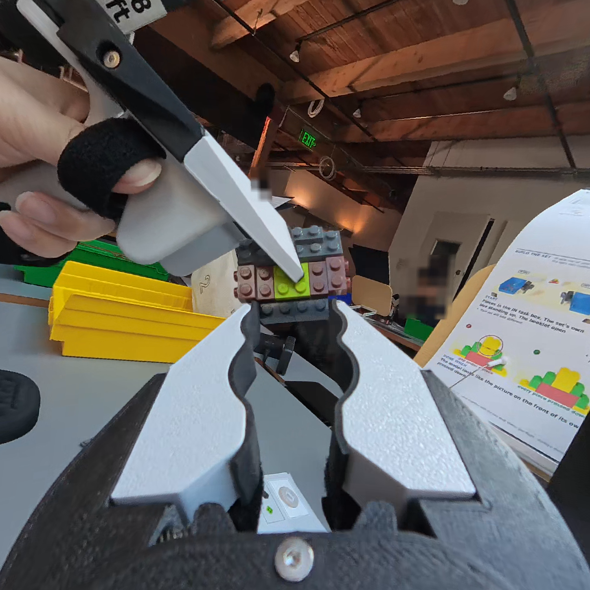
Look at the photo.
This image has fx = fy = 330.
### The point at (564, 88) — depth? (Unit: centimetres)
352.6 cm.

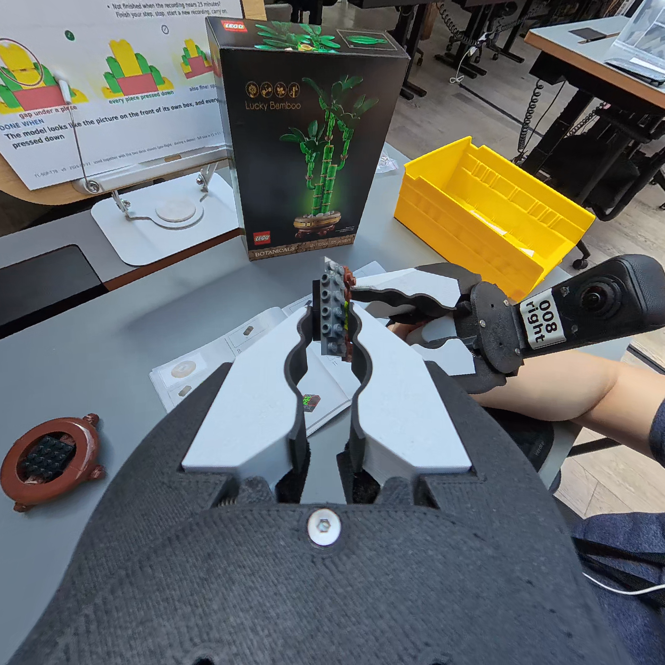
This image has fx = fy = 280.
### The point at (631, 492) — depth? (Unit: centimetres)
112.4 cm.

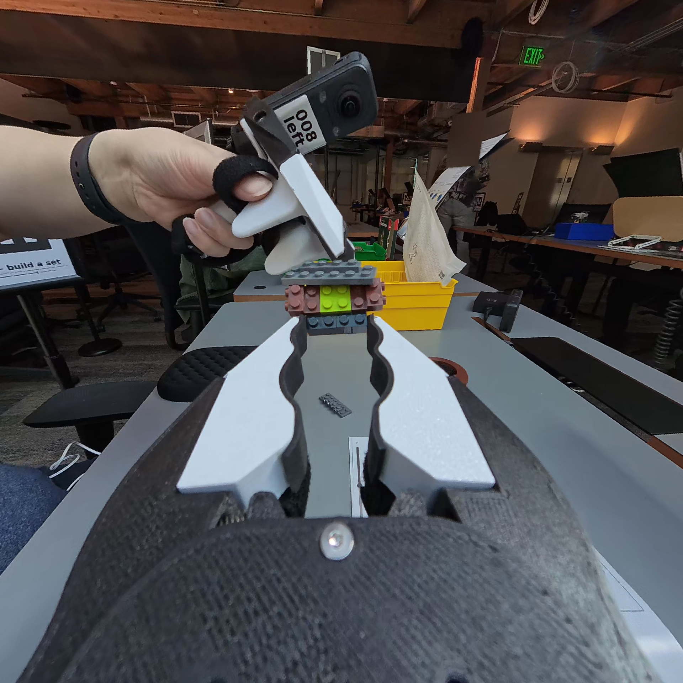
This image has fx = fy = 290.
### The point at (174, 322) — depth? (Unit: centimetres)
129.6 cm.

